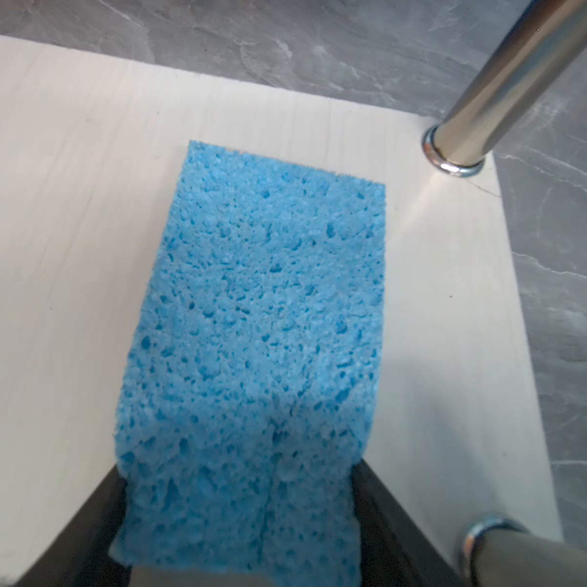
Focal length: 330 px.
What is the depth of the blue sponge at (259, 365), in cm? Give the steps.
True size: about 7.3 cm
Edge pixels: (129, 354), (378, 376)
Apparent size = sqrt((378 - 129)^2 + (376 - 354)^2) = 250 px
Distance from the camera = focal length * true size / apparent size = 330 * 7.3 / 250 = 9.6 cm
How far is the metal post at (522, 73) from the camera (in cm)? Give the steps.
True size: about 2.3 cm
Edge pixels: (496, 49), (543, 92)
Apparent size = sqrt((543 - 496)^2 + (92 - 49)^2) = 64 px
Distance from the camera = focal length * true size / apparent size = 330 * 2.3 / 64 = 11.9 cm
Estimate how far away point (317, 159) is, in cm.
15.3
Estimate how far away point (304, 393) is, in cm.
9.4
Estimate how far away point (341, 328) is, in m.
0.102
